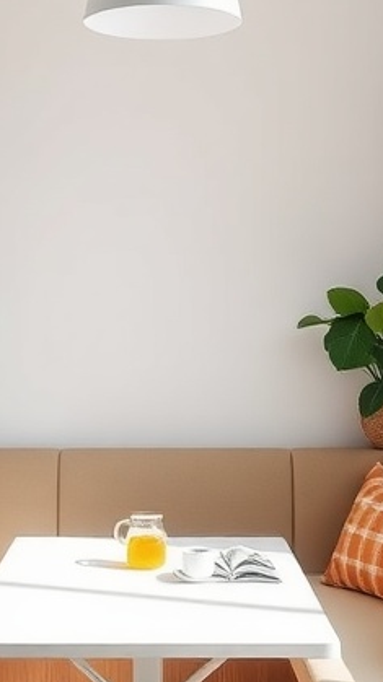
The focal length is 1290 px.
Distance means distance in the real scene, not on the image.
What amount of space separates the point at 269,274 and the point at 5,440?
3.32ft

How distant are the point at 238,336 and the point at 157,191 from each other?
1.76ft

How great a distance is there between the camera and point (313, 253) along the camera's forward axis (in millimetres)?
4185

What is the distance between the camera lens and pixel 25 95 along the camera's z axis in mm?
4154

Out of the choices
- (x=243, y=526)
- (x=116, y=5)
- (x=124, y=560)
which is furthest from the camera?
(x=243, y=526)

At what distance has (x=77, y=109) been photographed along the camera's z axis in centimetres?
416

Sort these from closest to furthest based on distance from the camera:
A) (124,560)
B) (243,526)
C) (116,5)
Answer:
(116,5), (124,560), (243,526)

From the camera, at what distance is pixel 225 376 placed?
13.7 feet

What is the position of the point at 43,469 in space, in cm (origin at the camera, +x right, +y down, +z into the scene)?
(-46, 40, 398)

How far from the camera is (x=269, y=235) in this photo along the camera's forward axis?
4180 mm

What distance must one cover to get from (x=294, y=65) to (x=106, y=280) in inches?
35.9

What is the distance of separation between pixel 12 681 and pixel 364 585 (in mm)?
1056

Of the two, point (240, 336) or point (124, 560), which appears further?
point (240, 336)

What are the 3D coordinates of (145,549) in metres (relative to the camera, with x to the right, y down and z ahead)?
(-0.10, 0.47, 2.85)

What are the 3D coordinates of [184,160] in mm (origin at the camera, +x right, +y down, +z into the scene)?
(-22, -579, 4169)

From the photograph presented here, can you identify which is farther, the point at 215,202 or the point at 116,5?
the point at 215,202

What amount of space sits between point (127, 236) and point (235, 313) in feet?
1.40

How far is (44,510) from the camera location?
156 inches

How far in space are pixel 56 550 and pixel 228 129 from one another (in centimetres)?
167

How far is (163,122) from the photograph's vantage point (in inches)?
164

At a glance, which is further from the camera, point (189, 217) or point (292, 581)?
point (189, 217)

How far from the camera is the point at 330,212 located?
13.7 ft

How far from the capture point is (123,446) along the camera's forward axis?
163 inches
